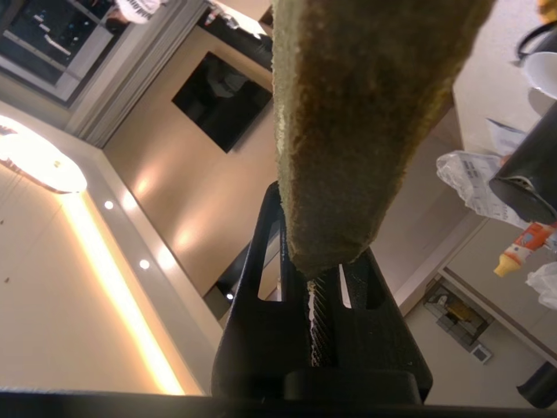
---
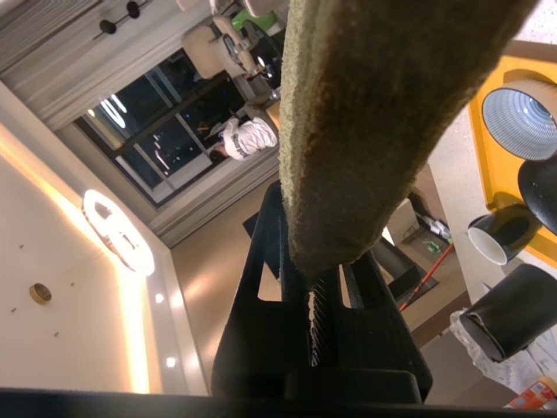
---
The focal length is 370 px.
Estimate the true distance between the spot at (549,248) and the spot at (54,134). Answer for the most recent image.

477 cm

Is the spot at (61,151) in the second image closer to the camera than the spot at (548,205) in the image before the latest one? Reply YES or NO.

NO

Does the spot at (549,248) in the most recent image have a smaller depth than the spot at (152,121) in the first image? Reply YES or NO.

YES

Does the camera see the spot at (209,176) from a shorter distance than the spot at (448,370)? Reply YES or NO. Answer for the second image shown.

NO

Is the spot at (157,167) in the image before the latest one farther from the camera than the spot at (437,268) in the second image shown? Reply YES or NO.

YES

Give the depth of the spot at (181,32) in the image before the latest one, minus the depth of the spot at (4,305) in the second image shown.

178 cm

